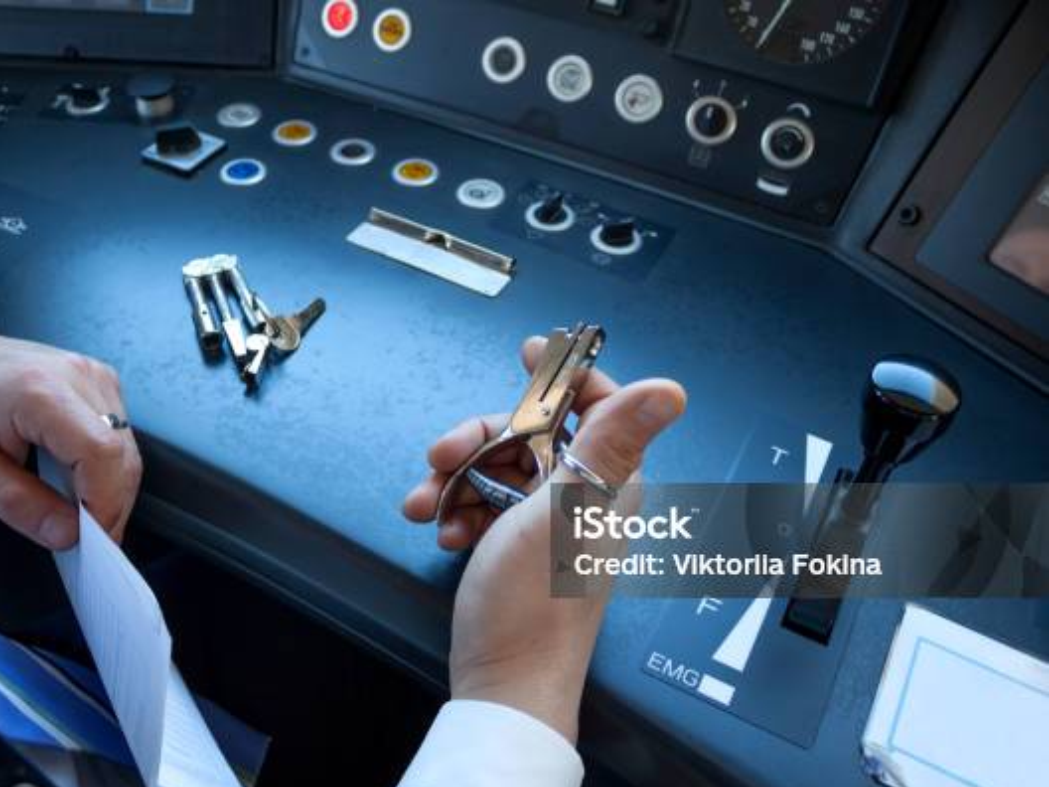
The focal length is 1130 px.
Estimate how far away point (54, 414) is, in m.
0.58
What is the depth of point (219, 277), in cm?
70.3
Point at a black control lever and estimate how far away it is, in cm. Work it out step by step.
Pixel: (857, 495)
Edge pixels: (797, 632), (928, 360)
Size in the image = √((928 - 797)² + (632 - 360)²) = 302 px
Actual size ≈ 14.1 cm
Depth = focal length × actual size / size in the image = 1130 × 14.1 / 302 = 52.8 cm
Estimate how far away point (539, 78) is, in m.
0.82
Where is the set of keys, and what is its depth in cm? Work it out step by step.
Pixel: (251, 320)
Edge pixels: (183, 269), (289, 354)
Size in the image = √((289 - 183)² + (354 - 269)²) = 136 px
Actual size ≈ 8.1 cm
Depth = focal length × actual size / size in the image = 1130 × 8.1 / 136 = 67.3 cm
